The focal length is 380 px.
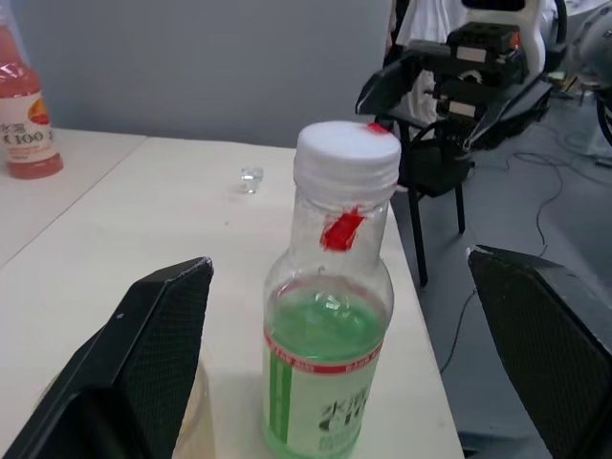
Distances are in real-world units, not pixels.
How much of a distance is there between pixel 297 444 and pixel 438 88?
0.259 m

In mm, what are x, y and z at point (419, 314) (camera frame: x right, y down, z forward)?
(101, 75, 333)

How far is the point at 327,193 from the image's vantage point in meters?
0.138

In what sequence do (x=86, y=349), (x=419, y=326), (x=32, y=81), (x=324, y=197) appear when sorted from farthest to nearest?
(x=32, y=81)
(x=419, y=326)
(x=324, y=197)
(x=86, y=349)

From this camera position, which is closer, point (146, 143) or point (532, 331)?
point (532, 331)

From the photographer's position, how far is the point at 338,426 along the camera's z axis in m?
0.203

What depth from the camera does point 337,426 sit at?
7.98 inches

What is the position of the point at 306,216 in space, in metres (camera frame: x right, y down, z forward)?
(0.000, -0.005, 0.150)

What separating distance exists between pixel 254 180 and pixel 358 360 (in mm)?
359

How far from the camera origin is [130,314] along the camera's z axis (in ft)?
0.218

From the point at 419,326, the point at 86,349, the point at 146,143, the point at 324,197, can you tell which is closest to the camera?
the point at 86,349

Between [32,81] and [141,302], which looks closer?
[141,302]

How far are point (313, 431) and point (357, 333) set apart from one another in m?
0.070

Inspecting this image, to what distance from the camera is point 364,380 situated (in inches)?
7.55

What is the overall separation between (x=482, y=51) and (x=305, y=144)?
184 mm

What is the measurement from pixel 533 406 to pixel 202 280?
7.7cm

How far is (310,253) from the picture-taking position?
0.163m

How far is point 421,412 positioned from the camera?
10.16 inches

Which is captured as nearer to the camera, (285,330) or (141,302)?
(141,302)

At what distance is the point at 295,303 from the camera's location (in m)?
0.171

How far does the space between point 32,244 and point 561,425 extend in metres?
0.452

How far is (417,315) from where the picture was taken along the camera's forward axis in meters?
0.332

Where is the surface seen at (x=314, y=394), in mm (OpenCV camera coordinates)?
(4, 82, 186)
